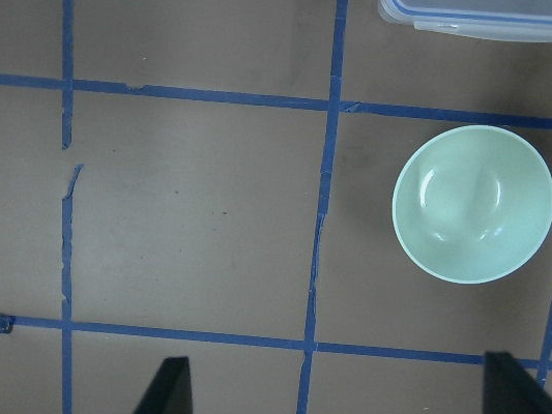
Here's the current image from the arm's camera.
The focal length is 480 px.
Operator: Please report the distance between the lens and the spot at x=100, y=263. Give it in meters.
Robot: In camera coordinates, the spot at x=100, y=263 has a depth of 0.488 m.
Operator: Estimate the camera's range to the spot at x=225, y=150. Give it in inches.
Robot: The estimated depth of the spot at x=225, y=150 from the camera is 17.9 in.
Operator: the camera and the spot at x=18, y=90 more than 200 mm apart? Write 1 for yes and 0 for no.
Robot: 1
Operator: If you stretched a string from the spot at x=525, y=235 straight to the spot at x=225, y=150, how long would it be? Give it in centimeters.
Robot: A string stretched from the spot at x=525, y=235 to the spot at x=225, y=150 would measure 28.0 cm.
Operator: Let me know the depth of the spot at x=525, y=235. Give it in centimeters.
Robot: From the viewpoint of this photo, the spot at x=525, y=235 is 41.2 cm away.
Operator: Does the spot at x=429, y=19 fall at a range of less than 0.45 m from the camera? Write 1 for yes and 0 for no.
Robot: 1
